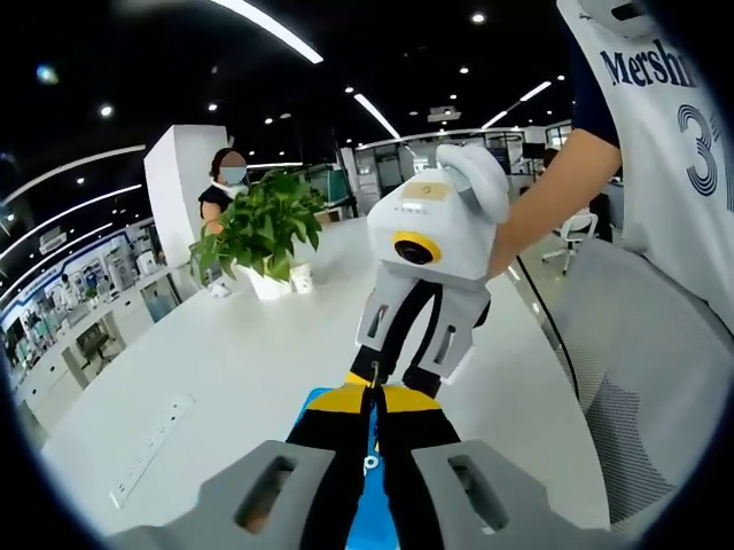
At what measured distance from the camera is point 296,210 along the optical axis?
1.884 ft

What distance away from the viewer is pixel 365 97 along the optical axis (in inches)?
131.93

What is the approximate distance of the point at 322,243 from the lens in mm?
1211

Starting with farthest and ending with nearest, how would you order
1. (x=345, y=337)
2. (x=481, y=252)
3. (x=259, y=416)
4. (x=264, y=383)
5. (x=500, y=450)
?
(x=345, y=337)
(x=264, y=383)
(x=259, y=416)
(x=500, y=450)
(x=481, y=252)

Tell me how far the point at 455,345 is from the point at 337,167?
6.124 feet

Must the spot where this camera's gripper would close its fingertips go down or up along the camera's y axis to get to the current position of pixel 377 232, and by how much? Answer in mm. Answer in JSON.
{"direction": "up", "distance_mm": 84}

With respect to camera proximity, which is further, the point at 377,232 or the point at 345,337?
the point at 345,337

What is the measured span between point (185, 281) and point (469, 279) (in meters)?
3.448

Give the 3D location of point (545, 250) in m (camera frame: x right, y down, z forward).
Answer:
(2.056, -0.315, 2.328)

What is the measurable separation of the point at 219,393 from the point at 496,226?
448 mm

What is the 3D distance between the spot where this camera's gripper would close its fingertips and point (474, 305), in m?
0.083

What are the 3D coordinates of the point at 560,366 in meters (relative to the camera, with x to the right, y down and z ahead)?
(0.253, 0.120, 0.236)

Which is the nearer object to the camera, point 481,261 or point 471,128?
point 481,261

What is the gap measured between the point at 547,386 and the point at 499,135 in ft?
20.261

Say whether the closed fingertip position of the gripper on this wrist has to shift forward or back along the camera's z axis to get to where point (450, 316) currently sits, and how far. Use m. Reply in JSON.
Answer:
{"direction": "forward", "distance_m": 0.038}

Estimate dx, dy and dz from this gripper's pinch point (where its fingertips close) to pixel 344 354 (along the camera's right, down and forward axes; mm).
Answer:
(-48, 68, 264)

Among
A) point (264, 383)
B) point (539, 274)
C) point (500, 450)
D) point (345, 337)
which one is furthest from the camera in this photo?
point (539, 274)

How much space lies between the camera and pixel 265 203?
1.798 ft

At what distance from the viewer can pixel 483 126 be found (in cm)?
446.1

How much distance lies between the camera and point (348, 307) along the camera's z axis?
52.4cm

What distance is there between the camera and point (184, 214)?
2.222 m

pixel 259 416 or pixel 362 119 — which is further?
pixel 362 119

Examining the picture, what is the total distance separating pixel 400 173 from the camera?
5091 millimetres

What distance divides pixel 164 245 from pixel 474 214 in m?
3.734

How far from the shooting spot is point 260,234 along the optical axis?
0.491 meters

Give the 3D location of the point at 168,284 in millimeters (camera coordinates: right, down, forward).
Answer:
(-2965, 114, 2603)

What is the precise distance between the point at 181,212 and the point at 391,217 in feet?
10.568
